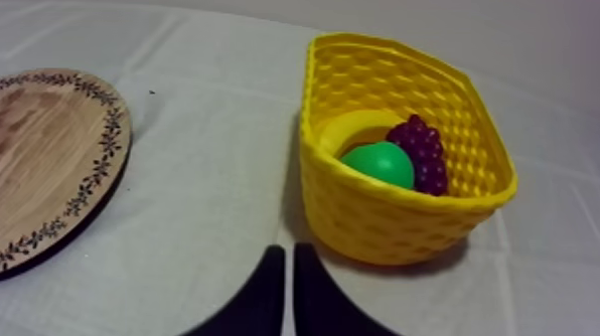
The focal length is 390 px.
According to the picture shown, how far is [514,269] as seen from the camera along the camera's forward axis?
1.093 feet

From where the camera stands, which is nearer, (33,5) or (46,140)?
(46,140)

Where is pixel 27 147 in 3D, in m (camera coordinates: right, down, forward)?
(-0.282, -0.021, 0.334)

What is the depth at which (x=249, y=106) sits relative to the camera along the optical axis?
1.439ft

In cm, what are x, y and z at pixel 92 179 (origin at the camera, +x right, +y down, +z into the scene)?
(-18.4, 1.0, 31.2)

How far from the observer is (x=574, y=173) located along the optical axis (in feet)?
1.542

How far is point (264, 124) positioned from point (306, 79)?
0.413 feet

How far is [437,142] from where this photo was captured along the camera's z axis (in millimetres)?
377

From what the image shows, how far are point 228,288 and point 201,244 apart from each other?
0.044 metres

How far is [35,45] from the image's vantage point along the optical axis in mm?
471

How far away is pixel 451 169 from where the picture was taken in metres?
0.374

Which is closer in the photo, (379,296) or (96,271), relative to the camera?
(96,271)

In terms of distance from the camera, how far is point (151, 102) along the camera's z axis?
416 mm

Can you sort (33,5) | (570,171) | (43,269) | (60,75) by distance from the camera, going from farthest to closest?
(33,5), (570,171), (60,75), (43,269)

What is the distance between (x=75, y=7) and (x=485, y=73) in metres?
0.738

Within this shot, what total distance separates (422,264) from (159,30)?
480 mm

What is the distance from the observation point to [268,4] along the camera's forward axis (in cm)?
59.4

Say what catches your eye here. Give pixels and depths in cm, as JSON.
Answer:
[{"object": "pear", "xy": [378, 164], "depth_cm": 32.5}]
